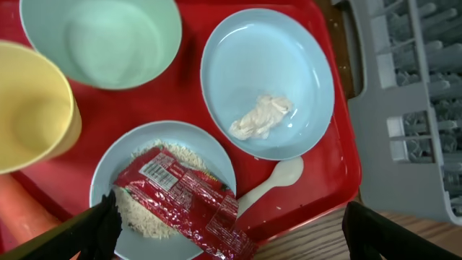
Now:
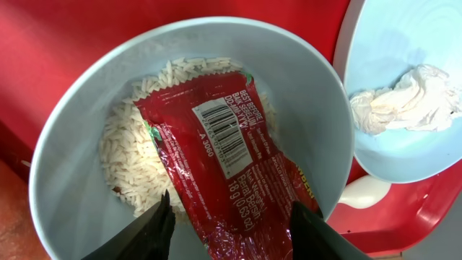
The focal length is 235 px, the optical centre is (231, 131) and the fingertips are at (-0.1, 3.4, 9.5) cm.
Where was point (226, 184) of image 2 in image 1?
[168, 193]
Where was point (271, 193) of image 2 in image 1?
[194, 188]
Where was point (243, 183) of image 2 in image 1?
[176, 189]
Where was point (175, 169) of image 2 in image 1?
[143, 200]
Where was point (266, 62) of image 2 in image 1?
[173, 133]
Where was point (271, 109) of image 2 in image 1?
[192, 152]
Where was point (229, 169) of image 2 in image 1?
[167, 186]
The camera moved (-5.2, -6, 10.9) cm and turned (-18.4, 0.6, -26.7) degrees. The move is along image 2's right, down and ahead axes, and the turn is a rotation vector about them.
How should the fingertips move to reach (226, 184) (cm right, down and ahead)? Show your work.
In image 1: (168, 193)
Lens distortion: small
Corrected for the turn = (168, 193) rotated by (18.4, -0.6, 26.7) degrees = (162, 84)
Shift in y = 84 - 184 = -100 px
Pixels from centre = 84 - 131 = -47 px
Depth = (focal length · move down - pixels from centre · move ahead) / shift = (235 · (-6) - (-47) · 10.9) / (-100) = (-1410 - (-512.3)) / (-100) = -897.7 / (-100) = 9.0 cm
Right of the camera = (x - centre x) · depth / focal length = (226 - 231) · 9.0 / 235 = -0.2 cm
Down from the camera = (y - centre y) · depth / focal length = (184 - 131) · 9.0 / 235 = 2.0 cm
From the fingertips = (right, down, depth) - fingertips = (-0.2, 2.0, 9.0) - (-0.1, 3.4, 9.5) = (-0.1, -1.4, -0.5) cm
Between the fingers? maybe
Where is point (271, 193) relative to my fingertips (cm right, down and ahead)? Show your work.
In image 1: (194, 188)
Lens distortion: small
Corrected for the turn = (194, 188) rotated by (18.4, -0.6, 26.7) degrees = (188, 91)
Shift in y = 91 - 193 = -102 px
Pixels from centre = 91 - 131 = -40 px
Depth = (focal length · move down - pixels from centre · move ahead) / shift = (235 · (-6) - (-40) · 10.9) / (-102) = (-1410 - (-436)) / (-102) = -974 / (-102) = 9.5 cm
Right of the camera = (x - centre x) · depth / focal length = (271 - 231) · 9.5 / 235 = 1.6 cm
Down from the camera = (y - centre y) · depth / focal length = (193 - 131) · 9.5 / 235 = 2.5 cm
From the fingertips = (right, down, depth) - fingertips = (1.6, 2.5, 9.5) - (-0.1, 3.4, 9.5) = (1.7, -0.9, 0.0) cm
Between the fingers? yes
